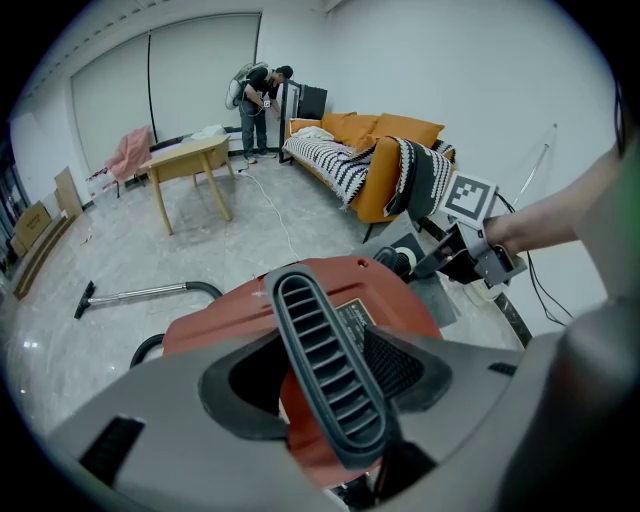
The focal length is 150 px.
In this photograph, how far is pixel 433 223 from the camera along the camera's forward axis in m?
1.04

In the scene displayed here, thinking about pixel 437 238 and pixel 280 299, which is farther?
pixel 437 238

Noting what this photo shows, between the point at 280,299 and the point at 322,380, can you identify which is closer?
the point at 322,380

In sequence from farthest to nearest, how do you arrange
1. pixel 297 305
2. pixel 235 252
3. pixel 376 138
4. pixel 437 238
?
1. pixel 437 238
2. pixel 235 252
3. pixel 376 138
4. pixel 297 305

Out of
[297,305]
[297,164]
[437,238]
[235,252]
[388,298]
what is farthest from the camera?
[297,164]

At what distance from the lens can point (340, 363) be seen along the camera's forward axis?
0.217 ft

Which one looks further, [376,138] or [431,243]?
[431,243]

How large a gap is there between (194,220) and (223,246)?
0.42 meters

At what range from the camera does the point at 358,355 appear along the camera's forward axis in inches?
2.58

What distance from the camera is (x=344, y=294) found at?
13.1 cm

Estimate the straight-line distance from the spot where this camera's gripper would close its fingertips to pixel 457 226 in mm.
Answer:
213

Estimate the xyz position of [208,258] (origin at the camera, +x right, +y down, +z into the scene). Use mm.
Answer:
(-578, 15, 657)

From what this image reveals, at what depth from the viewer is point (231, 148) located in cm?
201.7

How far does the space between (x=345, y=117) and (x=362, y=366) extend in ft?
6.19

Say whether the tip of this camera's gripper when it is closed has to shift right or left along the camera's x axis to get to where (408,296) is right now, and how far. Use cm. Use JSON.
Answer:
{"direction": "right", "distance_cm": 7.3}

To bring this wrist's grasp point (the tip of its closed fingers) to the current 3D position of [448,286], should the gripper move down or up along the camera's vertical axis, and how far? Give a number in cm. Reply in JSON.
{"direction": "down", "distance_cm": 12.7}

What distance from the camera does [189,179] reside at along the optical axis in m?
1.32

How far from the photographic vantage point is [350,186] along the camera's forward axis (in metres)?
0.70

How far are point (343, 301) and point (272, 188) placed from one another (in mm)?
1371

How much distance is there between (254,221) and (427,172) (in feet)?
3.23

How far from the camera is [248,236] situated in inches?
31.35

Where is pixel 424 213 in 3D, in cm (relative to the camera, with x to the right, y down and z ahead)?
(56.9, -23.8, 74.8)

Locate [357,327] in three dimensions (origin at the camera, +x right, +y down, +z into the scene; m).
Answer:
(0.029, 0.061, 0.121)

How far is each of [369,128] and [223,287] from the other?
144.8 cm

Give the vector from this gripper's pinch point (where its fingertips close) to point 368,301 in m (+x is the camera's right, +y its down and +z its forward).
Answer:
(0.032, -0.012, 0.019)

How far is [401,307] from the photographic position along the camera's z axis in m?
0.12

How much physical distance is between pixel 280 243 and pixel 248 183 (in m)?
0.95
